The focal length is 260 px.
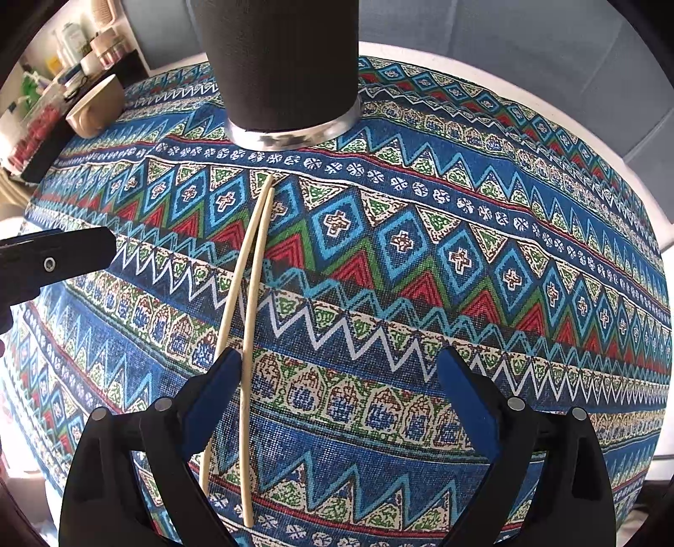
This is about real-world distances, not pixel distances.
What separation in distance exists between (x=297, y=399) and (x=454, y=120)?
23.5cm

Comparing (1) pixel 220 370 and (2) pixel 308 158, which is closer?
(1) pixel 220 370

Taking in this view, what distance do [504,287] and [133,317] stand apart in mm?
222

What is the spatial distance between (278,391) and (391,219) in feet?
0.35

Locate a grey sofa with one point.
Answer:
(506, 49)

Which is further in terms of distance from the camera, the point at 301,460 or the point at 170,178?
the point at 170,178

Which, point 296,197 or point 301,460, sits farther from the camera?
point 296,197

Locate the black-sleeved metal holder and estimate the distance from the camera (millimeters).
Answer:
(282, 67), 109 millimeters

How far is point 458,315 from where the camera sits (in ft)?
0.40

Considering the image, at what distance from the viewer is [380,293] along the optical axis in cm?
12.7

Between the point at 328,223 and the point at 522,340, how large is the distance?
0.420ft

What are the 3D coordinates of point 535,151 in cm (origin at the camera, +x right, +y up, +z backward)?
(18.6, 12.1, -16.7)

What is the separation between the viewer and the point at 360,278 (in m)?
0.13

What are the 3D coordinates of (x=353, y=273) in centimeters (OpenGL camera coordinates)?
(0.9, 0.3, -13.0)

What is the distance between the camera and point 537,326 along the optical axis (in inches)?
4.58

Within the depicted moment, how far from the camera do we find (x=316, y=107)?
14.3 centimetres

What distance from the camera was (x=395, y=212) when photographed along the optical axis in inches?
5.63

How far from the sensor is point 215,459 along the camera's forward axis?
0.10m

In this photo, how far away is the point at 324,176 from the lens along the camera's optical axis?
6.02 inches
